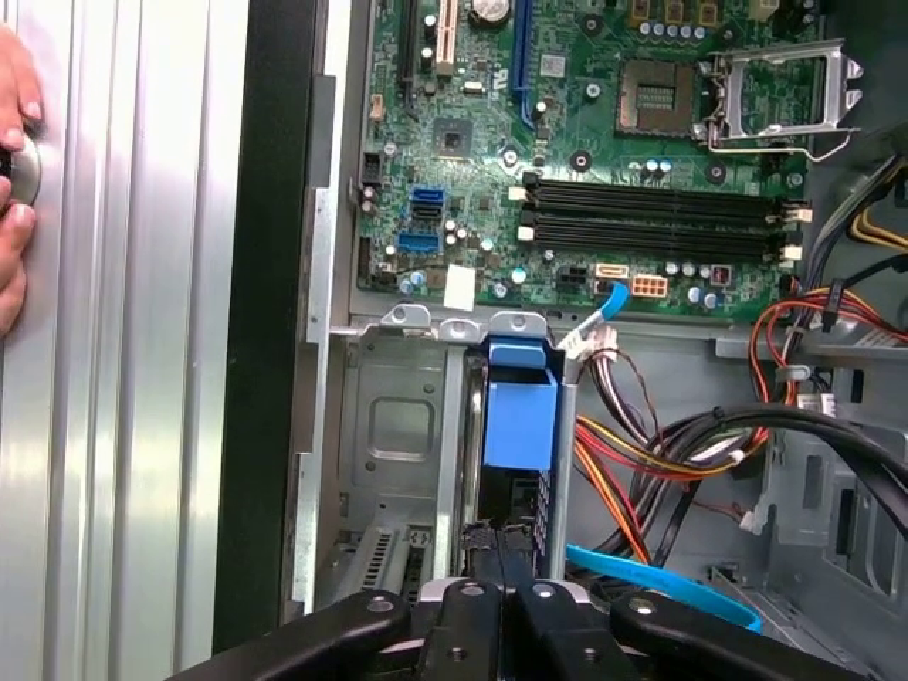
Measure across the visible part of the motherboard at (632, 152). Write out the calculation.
Real span ≈ 24.6 cm
Edge pixels: (364, 137), (804, 162)
Span in pixels = √((804 − 364)² + (162 − 137)²) = 441 px
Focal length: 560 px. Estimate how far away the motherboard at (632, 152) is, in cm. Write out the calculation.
Distance from the camera = focal length × real span / span in pixels = 560 × 24.6 / 441 = 31.2 cm
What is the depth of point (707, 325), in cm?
32.4
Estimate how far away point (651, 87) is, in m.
0.310
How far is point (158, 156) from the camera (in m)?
0.332
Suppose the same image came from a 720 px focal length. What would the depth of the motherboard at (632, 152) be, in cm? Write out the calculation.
Distance from the camera = focal length × real span / span in pixels = 720 × 24.6 / 441 = 40.2 cm
